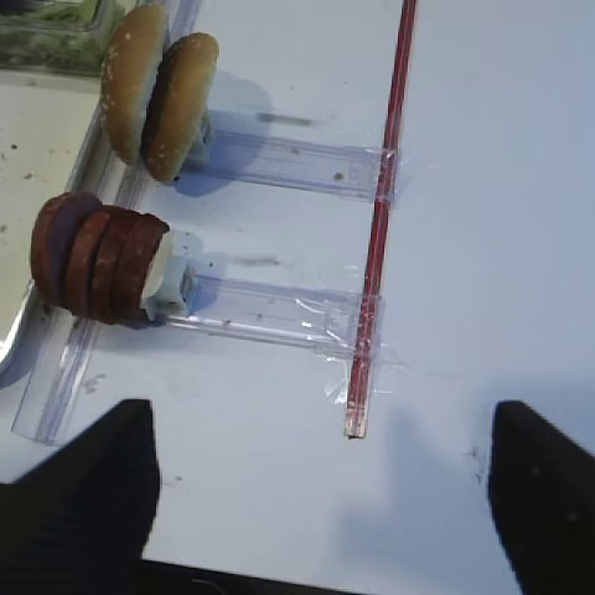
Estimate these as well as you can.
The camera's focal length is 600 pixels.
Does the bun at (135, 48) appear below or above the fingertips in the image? The bun at (135, 48) appears above the fingertips in the image.
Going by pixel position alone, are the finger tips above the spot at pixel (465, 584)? Yes.
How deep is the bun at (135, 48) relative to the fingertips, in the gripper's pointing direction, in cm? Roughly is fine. About 24 cm along the axis.
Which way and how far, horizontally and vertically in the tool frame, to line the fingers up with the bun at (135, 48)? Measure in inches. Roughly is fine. The gripper should go 4 in left and 3 in up.
